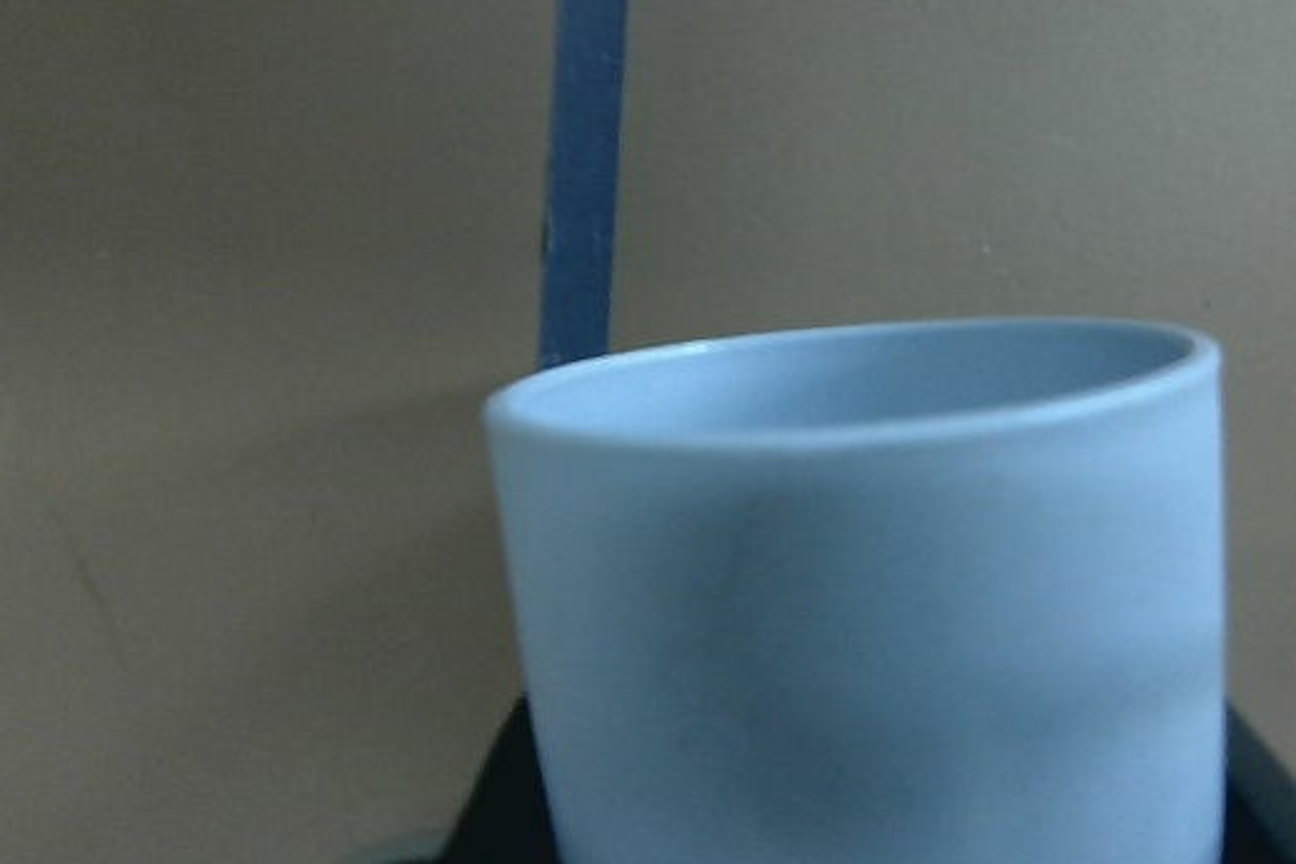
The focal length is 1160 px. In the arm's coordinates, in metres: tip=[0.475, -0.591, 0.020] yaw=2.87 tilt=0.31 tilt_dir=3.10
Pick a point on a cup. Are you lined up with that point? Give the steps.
Cup: at (867, 588)
Where the gripper would land: (862, 733)
Offset right in the image ~ -0.014 m
Offset up in the image ~ 0.032 m
Image right, in the arm's axes = (cos(yaw), sin(yaw)) = (cos(2.87), sin(2.87)) = (-0.963, 0.268)
Image up, in the arm's axes = (-sin(yaw), cos(yaw)) = (-0.268, -0.963)
Move = offset right * image right + offset up * image up = -0.014 * (-0.963, 0.268) + 0.032 * (-0.268, -0.963) = (0.005, -0.035) m
New position = tip + move = (0.475, -0.591) + (0.005, -0.035) = (0.480, -0.626) m
Distance to move = sqrt(0.005**2 + (-0.035)**2) = 0.035 m
Lined up (within 0.02 m)? 0.035 >= 0.02, so no
